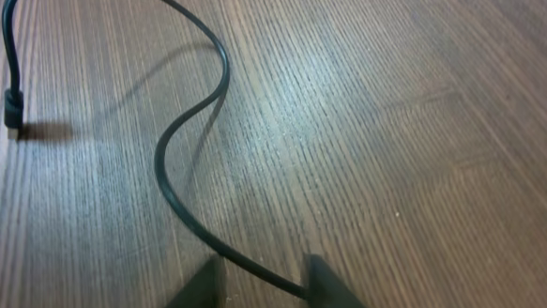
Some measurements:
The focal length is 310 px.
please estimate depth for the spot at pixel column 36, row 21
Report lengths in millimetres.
Its depth is about 203 millimetres.
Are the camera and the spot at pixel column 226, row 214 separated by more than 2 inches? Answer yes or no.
yes
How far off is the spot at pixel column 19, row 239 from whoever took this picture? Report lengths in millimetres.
Close to 143 millimetres.
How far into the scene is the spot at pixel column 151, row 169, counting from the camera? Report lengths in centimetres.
The spot at pixel column 151, row 169 sits about 15.1 centimetres away.
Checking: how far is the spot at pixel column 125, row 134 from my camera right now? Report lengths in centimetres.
About 16.0 centimetres.
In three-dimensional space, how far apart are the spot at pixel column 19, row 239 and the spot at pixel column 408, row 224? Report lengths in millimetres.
About 182 millimetres.
